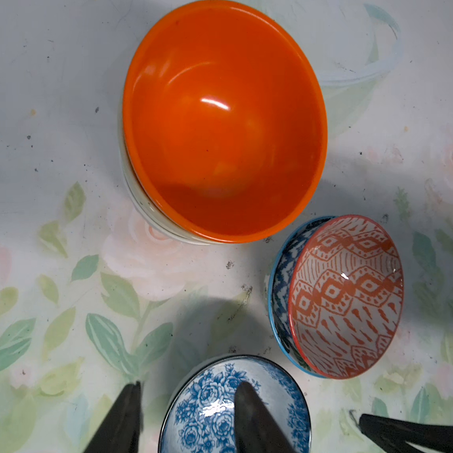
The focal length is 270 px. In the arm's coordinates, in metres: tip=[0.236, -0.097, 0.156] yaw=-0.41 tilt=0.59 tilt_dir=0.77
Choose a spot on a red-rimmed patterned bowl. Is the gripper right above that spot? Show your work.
Red-rimmed patterned bowl: at (347, 282)
Where the gripper would land: (147, 307)
Error right in the image ≈ 0.177 m
Error up in the image ≈ 0.019 m
Image right, in the arm's axes = (cos(yaw), sin(yaw)) = (cos(-0.41), sin(-0.41)) = (0.917, -0.399)
Image up, in the arm's axes = (-sin(yaw), cos(yaw)) = (0.399, 0.917)
Move = error right × image right + error up × image up = 0.177 × (0.917, -0.399) + 0.019 × (0.399, 0.917) = (0.170, -0.053) m
Target = tip + move = (0.236, -0.097) + (0.170, -0.053) = (0.406, -0.150) m
Distance to move = √(0.170² + (-0.053)²) = 0.178 m
Lined up (within 0.02 m)? 0.178 ≥ 0.02, so no
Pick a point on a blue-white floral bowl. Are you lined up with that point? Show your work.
Blue-white floral bowl: at (197, 429)
Where the gripper would land: (147, 307)
Error right in the image ≈ 0.041 m
Error up in the image ≈ -0.094 m
Image right, in the arm's axes = (cos(yaw), sin(yaw)) = (cos(-0.41), sin(-0.41)) = (0.917, -0.399)
Image up, in the arm's axes = (-sin(yaw), cos(yaw)) = (0.399, 0.917)
Move = error right × image right + error up × image up = 0.041 × (0.917, -0.399) + (-0.094) × (0.399, 0.917) = (0.000, -0.103) m
Target = tip + move = (0.236, -0.097) + (0.000, -0.103) = (0.236, -0.200) m
Distance to move = √(0.000² + (-0.103)²) = 0.103 m
Lined up (within 0.02 m)? 0.103 ≥ 0.02, so no
